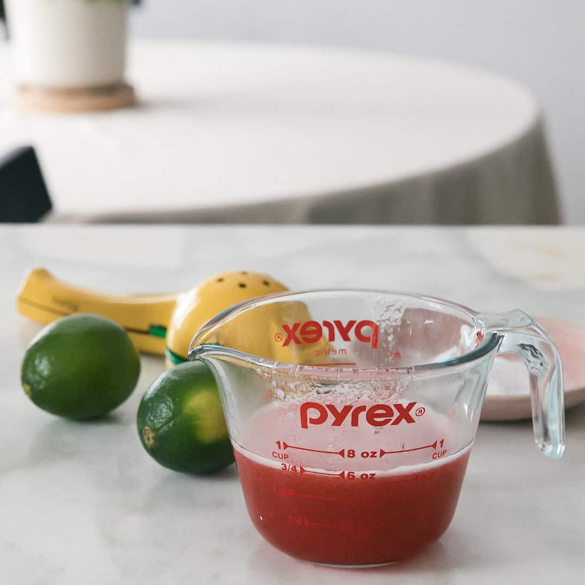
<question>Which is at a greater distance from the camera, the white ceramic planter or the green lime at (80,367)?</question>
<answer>The white ceramic planter</answer>
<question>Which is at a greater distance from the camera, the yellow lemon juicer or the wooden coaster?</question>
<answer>The wooden coaster</answer>
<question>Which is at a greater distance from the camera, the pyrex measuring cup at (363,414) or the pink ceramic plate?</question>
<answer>The pink ceramic plate</answer>
